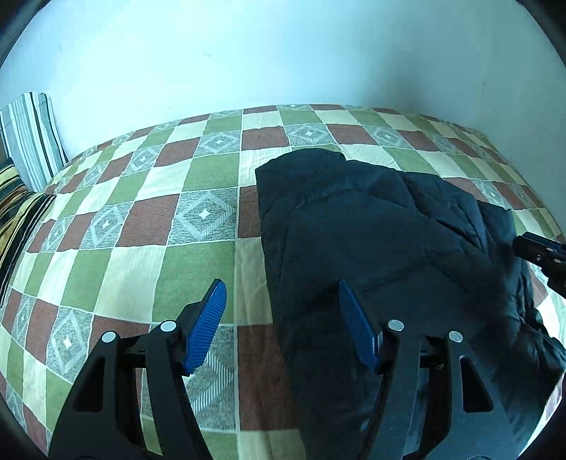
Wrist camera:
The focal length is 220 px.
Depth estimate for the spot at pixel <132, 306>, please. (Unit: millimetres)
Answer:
205 mm
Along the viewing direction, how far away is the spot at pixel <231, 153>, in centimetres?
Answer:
41 cm
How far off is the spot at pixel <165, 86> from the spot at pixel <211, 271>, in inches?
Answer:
26 in
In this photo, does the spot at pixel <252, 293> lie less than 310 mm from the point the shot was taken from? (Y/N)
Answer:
Y
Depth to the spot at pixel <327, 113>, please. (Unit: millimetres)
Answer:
547 mm
